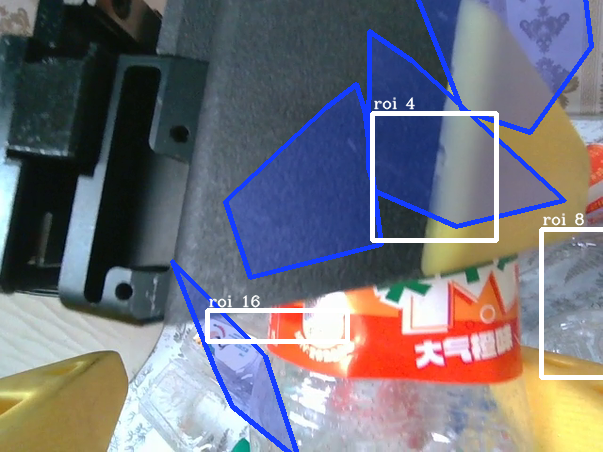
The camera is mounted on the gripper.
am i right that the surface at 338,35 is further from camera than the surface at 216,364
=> no
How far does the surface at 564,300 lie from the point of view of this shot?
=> The camera depth at the surface at 564,300 is 28.5 cm.
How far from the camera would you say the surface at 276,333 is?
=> The camera sees the surface at 276,333 at a depth of 7.2 cm.
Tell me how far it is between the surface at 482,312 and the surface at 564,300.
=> Measured in 3D, the distance from the surface at 482,312 to the surface at 564,300 is 28.9 cm.
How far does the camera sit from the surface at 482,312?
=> The camera is separated from the surface at 482,312 by 6.0 cm.
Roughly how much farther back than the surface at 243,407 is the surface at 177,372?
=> Taking the surface at 243,407 as the reference, the surface at 177,372 is farther away by 6.8 cm.
